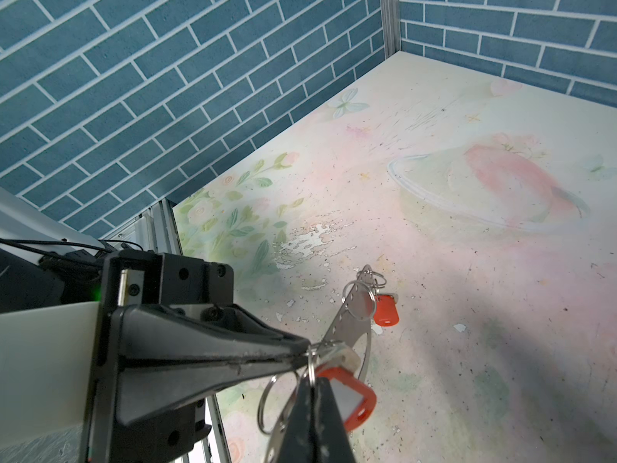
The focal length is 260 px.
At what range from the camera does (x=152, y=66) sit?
533 millimetres

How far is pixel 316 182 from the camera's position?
0.523 meters

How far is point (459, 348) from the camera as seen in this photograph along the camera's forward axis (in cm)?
28.7

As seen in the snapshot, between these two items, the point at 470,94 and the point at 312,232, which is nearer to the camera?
the point at 312,232

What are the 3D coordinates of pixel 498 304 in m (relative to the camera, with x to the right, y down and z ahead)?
(0.222, 0.080, 0.299)

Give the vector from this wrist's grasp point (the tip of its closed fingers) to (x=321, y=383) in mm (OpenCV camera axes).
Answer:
(4, -6, -6)

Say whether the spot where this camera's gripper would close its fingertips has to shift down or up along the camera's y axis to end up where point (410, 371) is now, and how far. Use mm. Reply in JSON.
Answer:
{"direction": "down", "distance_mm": 95}

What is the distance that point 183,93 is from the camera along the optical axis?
0.580 m

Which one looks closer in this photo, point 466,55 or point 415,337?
point 415,337

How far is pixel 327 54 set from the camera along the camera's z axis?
685 millimetres

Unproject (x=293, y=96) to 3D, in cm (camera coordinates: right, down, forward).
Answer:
(-3.7, -33.0, 70.0)

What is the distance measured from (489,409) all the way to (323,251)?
0.268 m

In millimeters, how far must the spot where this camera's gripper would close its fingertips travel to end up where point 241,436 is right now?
291

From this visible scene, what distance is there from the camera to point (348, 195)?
0.474m

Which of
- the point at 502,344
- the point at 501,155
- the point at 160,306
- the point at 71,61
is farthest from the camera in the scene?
the point at 71,61

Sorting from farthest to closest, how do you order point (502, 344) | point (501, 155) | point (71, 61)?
1. point (71, 61)
2. point (501, 155)
3. point (502, 344)

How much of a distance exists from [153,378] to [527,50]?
701mm

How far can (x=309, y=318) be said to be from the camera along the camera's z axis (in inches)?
14.36

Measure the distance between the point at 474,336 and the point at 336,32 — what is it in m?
0.696

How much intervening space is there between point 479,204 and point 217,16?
0.586m

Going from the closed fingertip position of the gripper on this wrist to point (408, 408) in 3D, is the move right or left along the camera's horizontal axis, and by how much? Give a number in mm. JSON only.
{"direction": "right", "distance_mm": 108}

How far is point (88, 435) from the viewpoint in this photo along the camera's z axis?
0.106m

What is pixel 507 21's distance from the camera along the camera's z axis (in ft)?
1.607

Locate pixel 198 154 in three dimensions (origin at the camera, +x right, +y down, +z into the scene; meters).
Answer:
(-0.274, -0.180, 0.665)

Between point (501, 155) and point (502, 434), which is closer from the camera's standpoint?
point (502, 434)

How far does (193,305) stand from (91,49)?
576mm

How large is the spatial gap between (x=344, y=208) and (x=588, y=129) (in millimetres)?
377
